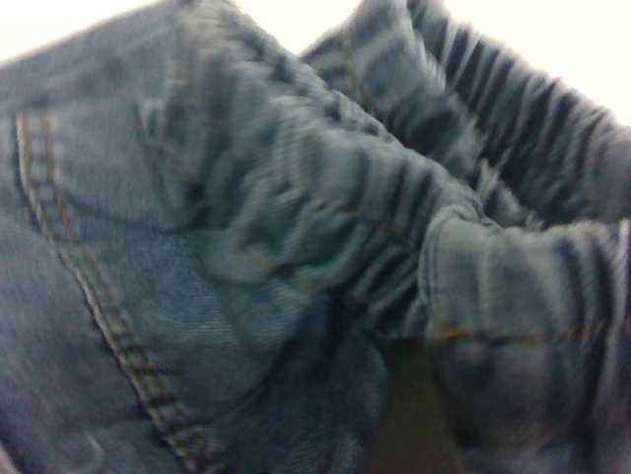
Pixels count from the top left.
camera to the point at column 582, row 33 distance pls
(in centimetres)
Approx. 44.6 centimeters.
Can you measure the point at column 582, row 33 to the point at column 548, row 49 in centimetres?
Approx. 4.1 centimeters.
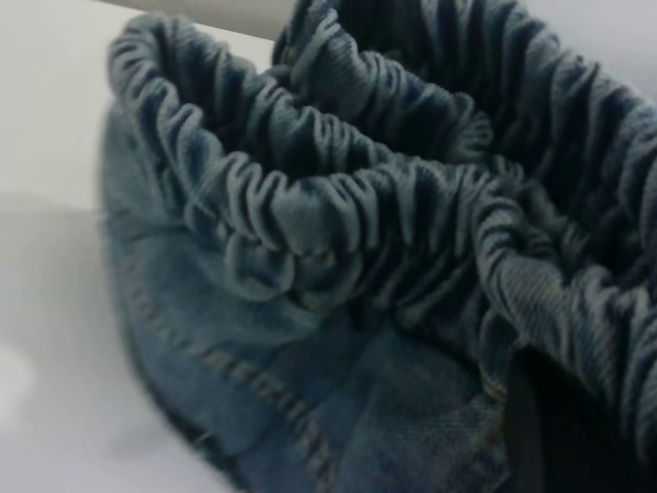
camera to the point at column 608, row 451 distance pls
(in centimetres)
Approx. 9.2 centimeters.
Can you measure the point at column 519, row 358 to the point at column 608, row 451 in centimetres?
Approx. 3.2 centimeters.
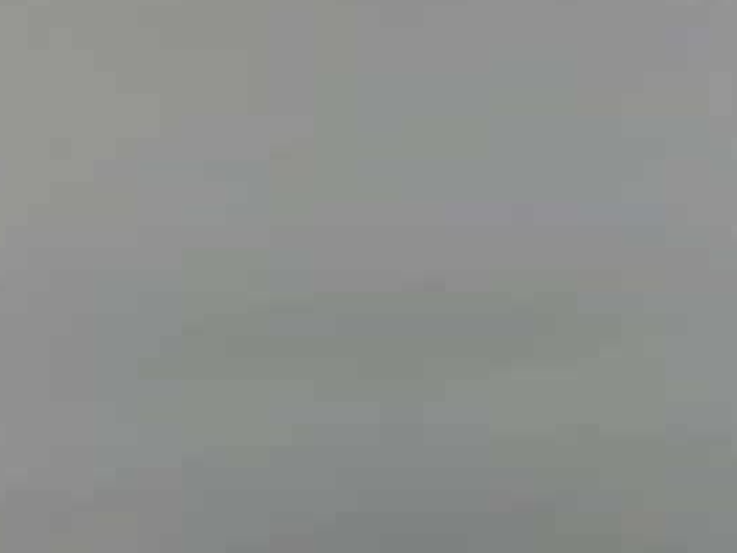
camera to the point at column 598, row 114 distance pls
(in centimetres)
Approx. 46.6 centimeters.
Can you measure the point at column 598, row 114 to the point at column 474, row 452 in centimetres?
Approx. 11.1 centimeters.
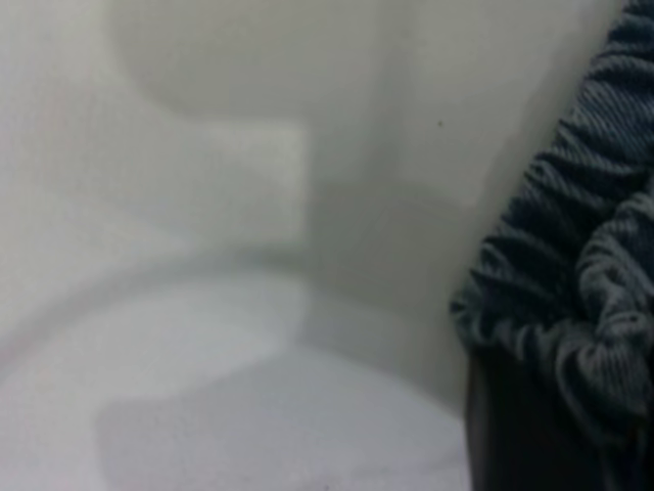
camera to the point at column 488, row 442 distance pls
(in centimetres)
Approx. 9.4 centimeters.
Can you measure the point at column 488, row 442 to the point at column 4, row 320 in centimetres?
Approx. 16.7 centimeters.
